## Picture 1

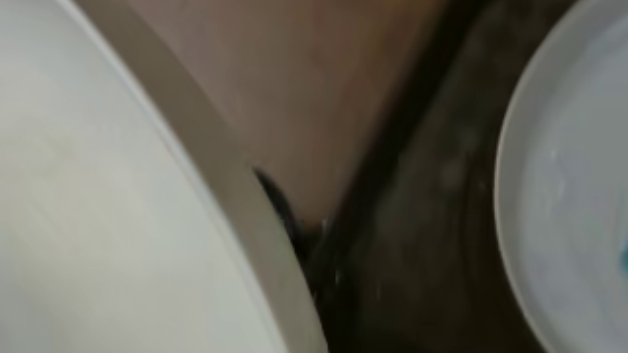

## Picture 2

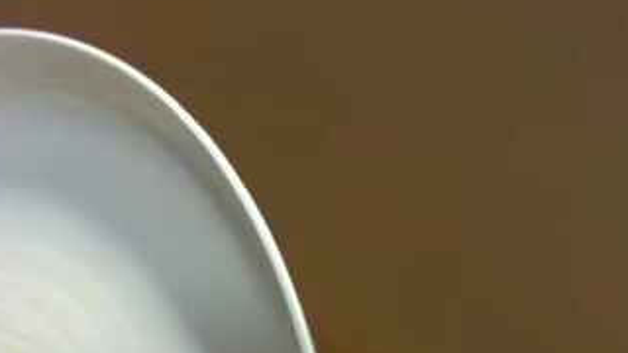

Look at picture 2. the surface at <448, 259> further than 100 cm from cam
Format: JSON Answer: {"result": false}
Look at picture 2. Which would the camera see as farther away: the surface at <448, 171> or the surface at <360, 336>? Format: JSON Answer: {"result": "surface at <360, 336>"}
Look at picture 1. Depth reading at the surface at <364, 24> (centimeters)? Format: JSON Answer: {"result_cm": 27.9}
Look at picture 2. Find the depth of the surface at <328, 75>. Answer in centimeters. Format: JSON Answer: {"result_cm": 51.6}
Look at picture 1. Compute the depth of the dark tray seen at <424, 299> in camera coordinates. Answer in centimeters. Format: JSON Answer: {"result_cm": 24.3}
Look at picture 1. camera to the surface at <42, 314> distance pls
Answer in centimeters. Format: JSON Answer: {"result_cm": 12.9}
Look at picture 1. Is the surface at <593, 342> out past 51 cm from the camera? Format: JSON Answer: {"result": false}
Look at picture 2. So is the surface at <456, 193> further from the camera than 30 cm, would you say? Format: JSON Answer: {"result": true}
